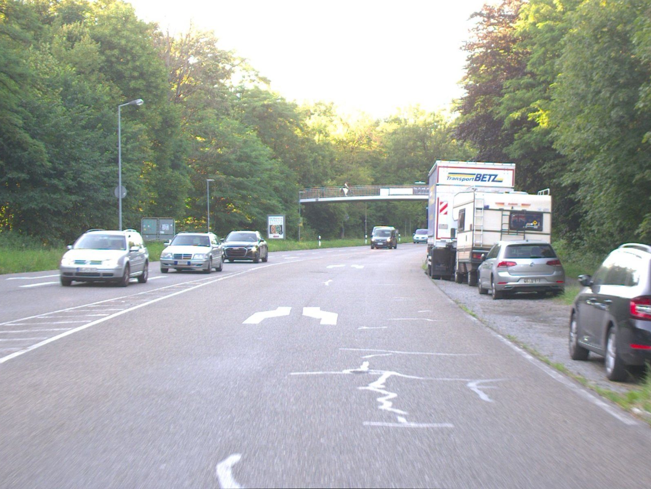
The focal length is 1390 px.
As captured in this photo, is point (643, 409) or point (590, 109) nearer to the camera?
point (643, 409)

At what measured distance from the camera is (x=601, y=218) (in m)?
49.8

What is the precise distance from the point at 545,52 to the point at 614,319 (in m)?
38.8

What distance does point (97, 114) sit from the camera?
7145cm

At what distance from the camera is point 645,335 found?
14.0 meters

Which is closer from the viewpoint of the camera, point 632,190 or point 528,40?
point 632,190

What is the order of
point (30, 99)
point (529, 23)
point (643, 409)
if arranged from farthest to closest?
point (30, 99) → point (529, 23) → point (643, 409)

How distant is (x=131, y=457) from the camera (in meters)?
9.34

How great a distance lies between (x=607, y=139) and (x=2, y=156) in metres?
32.8

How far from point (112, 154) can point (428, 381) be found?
58687mm

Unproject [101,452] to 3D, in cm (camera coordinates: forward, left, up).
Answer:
(953, 153, -141)

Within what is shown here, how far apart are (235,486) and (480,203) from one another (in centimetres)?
3282

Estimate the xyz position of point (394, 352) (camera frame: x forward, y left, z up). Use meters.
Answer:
(17.53, -0.87, -1.34)

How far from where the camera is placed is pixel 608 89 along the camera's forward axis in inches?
1603

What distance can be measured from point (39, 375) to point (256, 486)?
661 centimetres

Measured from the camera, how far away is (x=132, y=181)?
7548cm

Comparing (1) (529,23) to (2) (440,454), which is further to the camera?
(1) (529,23)

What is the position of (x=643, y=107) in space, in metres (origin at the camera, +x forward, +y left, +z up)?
(39.85, -9.09, 3.88)

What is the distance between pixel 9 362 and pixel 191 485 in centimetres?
785

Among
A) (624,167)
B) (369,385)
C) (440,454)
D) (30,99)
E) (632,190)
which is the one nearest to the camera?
(440,454)

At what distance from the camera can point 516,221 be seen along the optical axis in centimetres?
3945

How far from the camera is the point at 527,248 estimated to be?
110 feet

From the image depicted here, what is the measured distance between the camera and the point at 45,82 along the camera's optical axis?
242 ft
